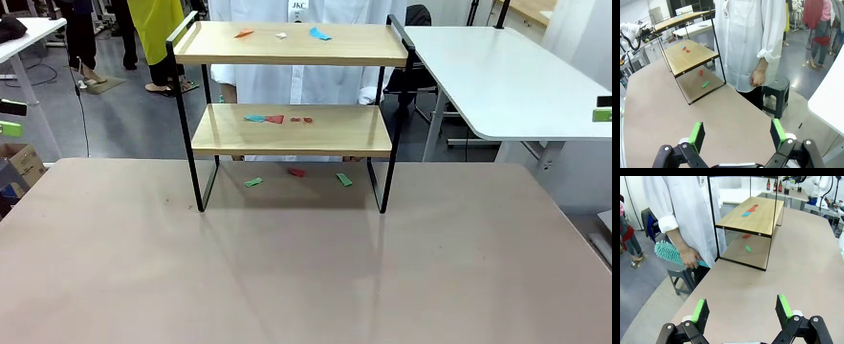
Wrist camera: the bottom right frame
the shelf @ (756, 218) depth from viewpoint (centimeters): 45.5
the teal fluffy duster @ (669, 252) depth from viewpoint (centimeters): 66.9
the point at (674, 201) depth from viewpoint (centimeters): 49.9
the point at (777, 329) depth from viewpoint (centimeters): 31.6
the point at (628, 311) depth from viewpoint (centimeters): 121.7
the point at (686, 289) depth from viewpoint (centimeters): 144.2
